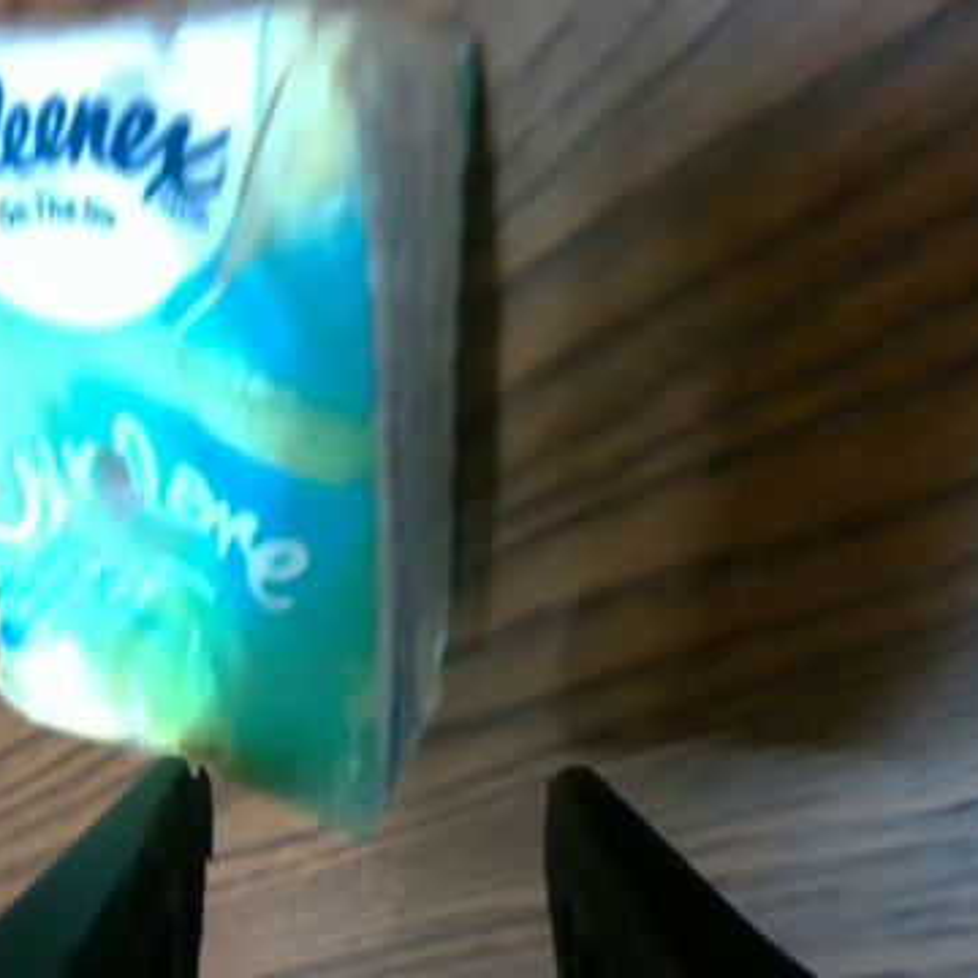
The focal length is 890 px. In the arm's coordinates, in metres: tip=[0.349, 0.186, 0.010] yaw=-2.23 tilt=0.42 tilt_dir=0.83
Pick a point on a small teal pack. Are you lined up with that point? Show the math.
Small teal pack: pixel (172, 180)
Spot straight below the gripper: (459, 706)
Offset right in the image ~ -0.015 m
Offset up in the image ~ 0.065 m
Image right, in the arm's axes = (cos(yaw), sin(yaw)) = (cos(-2.23), sin(-2.23)) = (-0.612, -0.790)
Image up, in the arm's axes = (-sin(yaw), cos(yaw)) = (0.790, -0.612)
Move = offset right * image right + offset up * image up = -0.015 * (-0.612, -0.790) + 0.065 * (0.790, -0.612) = (0.061, -0.028) m
Target = tip + move = (0.349, 0.186) + (0.061, -0.028) = (0.410, 0.158) m
Distance to move = sqrt(0.061**2 + (-0.028)**2) = 0.067 m
Lined up (within 0.02 m)? 0.067 >= 0.02, so no
